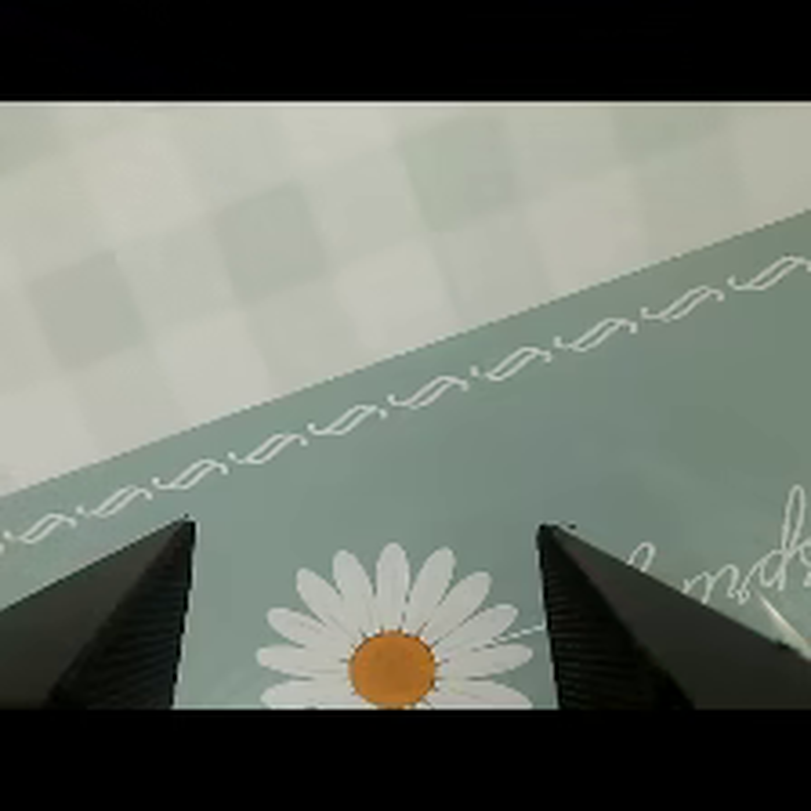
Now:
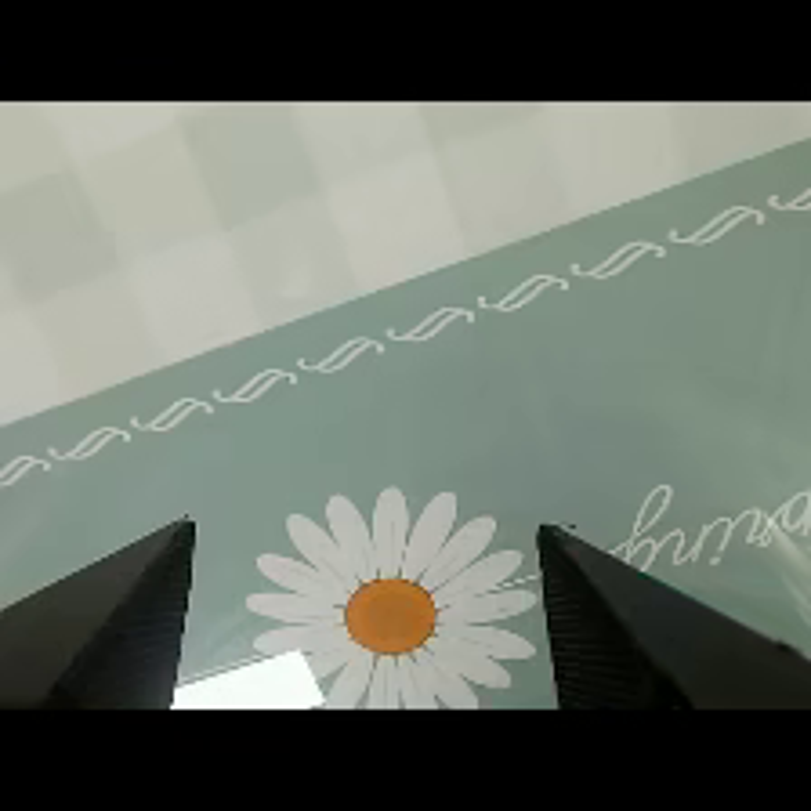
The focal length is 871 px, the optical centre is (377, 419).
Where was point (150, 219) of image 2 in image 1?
[177, 297]
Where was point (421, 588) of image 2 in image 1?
[422, 642]
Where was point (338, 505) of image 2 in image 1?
[343, 560]
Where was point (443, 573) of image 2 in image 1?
[442, 628]
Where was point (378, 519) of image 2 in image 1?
[381, 574]
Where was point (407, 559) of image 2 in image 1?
[408, 613]
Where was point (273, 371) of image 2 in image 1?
[285, 434]
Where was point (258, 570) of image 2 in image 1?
[268, 624]
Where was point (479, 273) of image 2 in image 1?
[471, 345]
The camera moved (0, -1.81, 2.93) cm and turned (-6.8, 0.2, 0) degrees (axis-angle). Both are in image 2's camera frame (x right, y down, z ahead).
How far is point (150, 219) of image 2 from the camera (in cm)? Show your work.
Match in image 1: (177, 297)
Lens distortion: small
With the camera's turn undone = (177, 297) rotated by (6.8, -0.2, 0) degrees = (169, 189)
Shift in y = 189 - 219 = -30 px
Pixels from centre = 189 - 419 = -230 px
Depth = (focal length * move down - pixels from centre * move ahead) / shift = (871 * (-1.81) - (-230) * 2.93) / (-30) = (-1576.51 - (-673.9)) / (-30) = -902.61 / (-30) = 30.1 cm
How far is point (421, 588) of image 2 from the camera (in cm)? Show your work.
Match in image 1: (422, 642)
Lens distortion: small
With the camera's turn undone = (422, 642) rotated by (6.8, -0.2, 0) degrees = (418, 535)
Shift in y = 535 - 588 = -53 px
Pixels from centre = 535 - 419 = 116 px
Depth = (focal length * move down - pixels from centre * move ahead) / shift = (871 * (-1.81) - 116 * 2.93) / (-53) = (-1576.51 - 339.88) / (-53) = -1916.39 / (-53) = 36.2 cm
